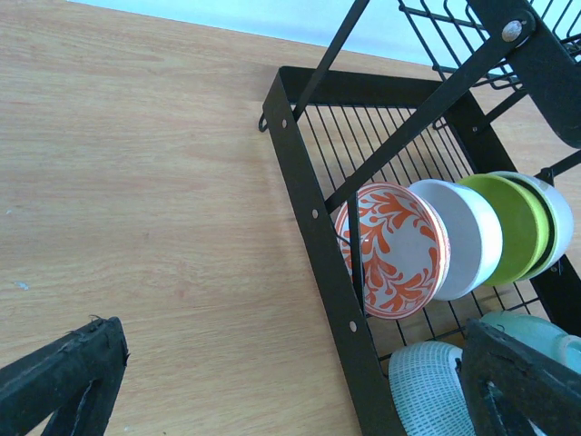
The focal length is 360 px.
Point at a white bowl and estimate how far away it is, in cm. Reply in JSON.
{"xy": [470, 220], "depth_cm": 28.7}
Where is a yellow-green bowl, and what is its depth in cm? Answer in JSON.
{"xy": [521, 213], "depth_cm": 32.2}
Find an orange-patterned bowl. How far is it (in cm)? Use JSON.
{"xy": [404, 236], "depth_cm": 33.0}
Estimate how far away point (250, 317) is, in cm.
30.3
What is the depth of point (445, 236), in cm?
26.3
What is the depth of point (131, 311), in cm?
27.2
